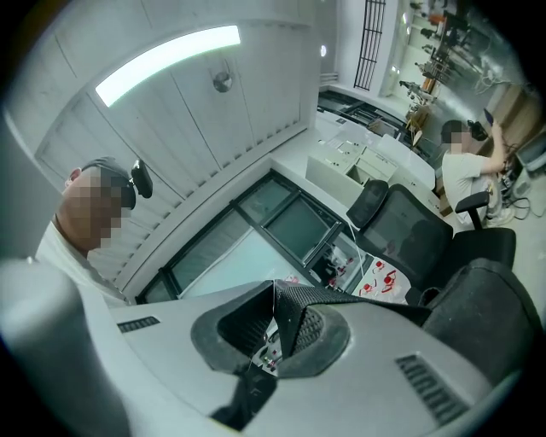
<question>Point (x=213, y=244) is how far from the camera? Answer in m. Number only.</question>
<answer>1.93</answer>
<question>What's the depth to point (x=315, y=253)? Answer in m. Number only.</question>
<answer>1.63</answer>
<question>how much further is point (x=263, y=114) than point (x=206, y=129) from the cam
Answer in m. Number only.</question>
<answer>0.41</answer>
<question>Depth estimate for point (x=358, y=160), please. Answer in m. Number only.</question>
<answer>1.24</answer>
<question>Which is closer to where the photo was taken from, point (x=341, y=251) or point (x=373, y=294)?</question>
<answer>point (x=373, y=294)</answer>
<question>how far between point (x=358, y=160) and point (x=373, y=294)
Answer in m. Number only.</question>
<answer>1.38</answer>
